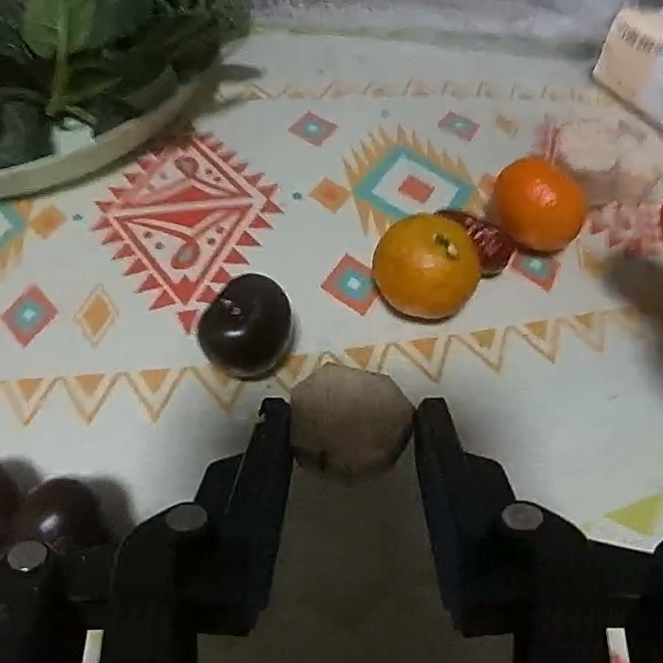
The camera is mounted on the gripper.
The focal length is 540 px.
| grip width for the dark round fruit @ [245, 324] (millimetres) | 27 |
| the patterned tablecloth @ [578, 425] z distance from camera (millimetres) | 157 |
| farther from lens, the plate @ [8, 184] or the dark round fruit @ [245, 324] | plate |
